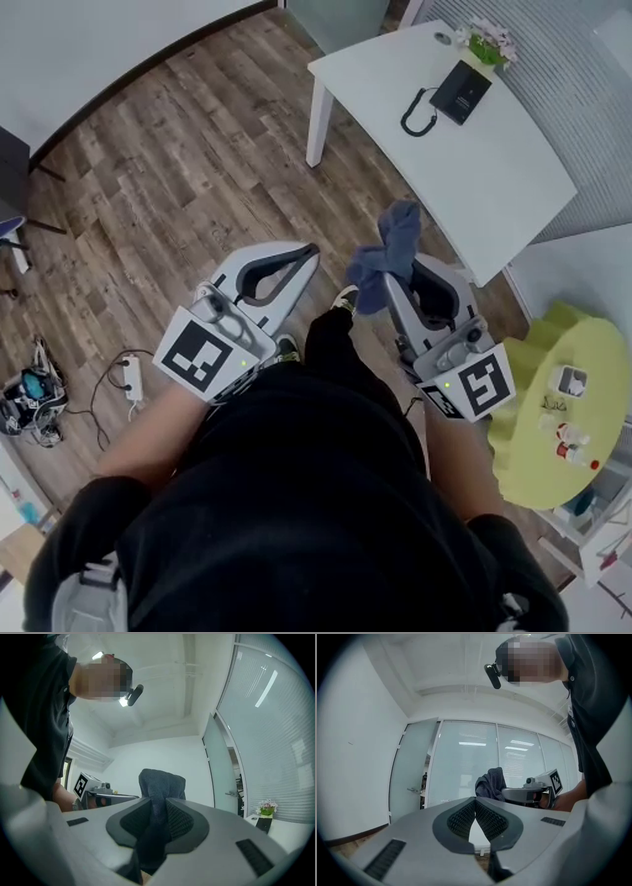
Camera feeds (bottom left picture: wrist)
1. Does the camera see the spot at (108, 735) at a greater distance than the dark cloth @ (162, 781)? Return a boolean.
True
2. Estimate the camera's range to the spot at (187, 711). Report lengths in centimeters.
Depth: 215.0 centimeters.
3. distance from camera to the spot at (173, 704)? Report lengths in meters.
It's about 1.990 meters away.
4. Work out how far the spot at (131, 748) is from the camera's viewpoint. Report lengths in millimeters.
2224 millimeters.
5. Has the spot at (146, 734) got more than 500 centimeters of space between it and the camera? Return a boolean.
False
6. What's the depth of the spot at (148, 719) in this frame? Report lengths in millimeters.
The spot at (148, 719) sits about 2460 millimeters away.
